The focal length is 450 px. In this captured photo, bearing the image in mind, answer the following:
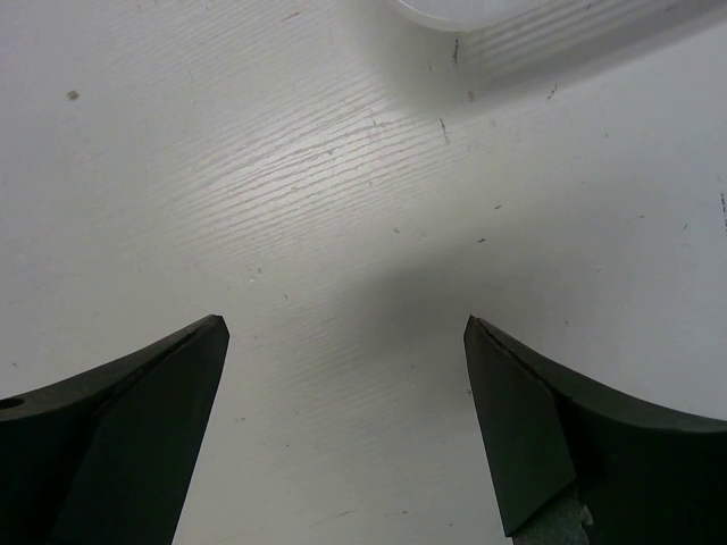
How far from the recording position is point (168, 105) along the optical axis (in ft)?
0.884

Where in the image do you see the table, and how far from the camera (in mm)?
[341,204], 273 mm

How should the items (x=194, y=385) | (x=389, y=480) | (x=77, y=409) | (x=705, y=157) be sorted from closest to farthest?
(x=77, y=409), (x=194, y=385), (x=705, y=157), (x=389, y=480)

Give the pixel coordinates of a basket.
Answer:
[483, 14]

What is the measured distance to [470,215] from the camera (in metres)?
0.269

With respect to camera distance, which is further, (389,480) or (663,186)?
(389,480)

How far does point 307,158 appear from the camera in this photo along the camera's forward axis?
0.884ft

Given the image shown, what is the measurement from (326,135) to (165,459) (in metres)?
0.208

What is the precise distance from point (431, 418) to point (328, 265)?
0.398ft

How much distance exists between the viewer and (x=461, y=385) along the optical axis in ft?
0.944

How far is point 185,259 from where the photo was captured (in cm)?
28.5

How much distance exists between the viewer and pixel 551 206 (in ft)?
0.870

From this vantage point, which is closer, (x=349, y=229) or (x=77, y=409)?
(x=77, y=409)

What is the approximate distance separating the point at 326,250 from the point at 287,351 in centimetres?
7.2

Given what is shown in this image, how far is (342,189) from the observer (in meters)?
0.271

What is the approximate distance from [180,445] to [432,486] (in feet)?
0.762

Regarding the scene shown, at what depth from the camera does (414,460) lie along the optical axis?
29.9 centimetres

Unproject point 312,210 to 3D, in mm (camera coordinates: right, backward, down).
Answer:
(-31, -274, -42)

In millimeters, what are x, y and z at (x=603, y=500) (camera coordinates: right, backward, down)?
(36, -67, 34)
